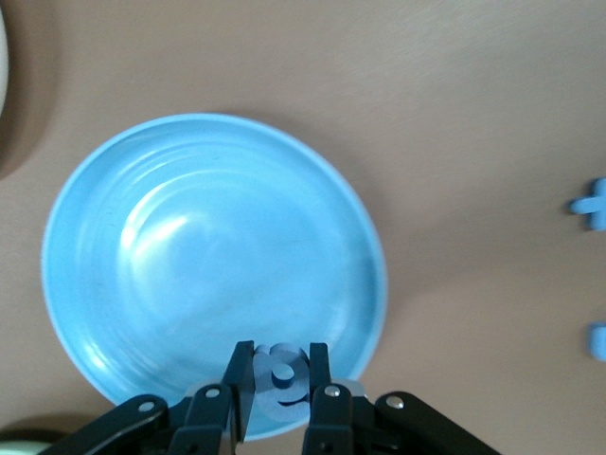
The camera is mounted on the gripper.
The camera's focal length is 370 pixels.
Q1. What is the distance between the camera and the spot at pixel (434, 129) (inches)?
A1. 8.3in

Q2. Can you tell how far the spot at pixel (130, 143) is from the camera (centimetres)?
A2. 19.9cm

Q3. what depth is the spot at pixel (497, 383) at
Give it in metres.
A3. 0.242m

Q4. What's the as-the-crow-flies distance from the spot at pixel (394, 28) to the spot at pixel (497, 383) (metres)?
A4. 0.231m

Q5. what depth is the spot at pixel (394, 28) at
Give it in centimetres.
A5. 20.0cm

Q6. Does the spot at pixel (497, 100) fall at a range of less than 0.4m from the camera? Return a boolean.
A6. true

